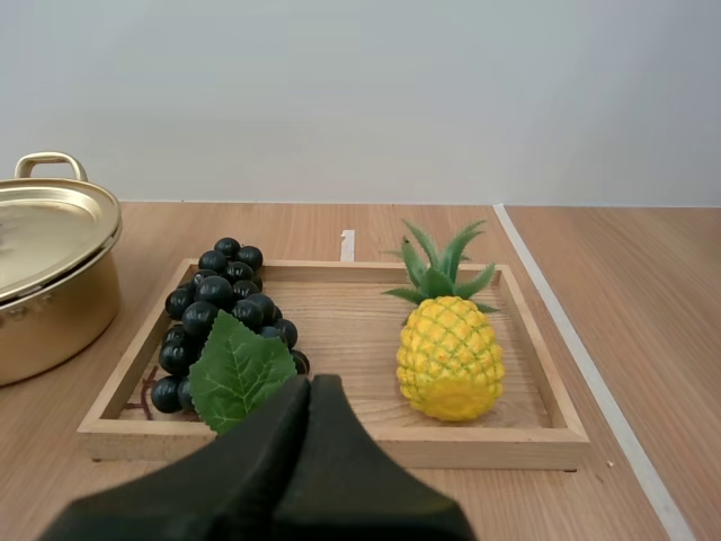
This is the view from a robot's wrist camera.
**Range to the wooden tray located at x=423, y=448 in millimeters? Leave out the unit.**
224

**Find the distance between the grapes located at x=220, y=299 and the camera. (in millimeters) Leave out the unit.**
250

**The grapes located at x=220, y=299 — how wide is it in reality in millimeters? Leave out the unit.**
20

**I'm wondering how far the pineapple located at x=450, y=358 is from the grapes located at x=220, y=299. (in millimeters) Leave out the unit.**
132

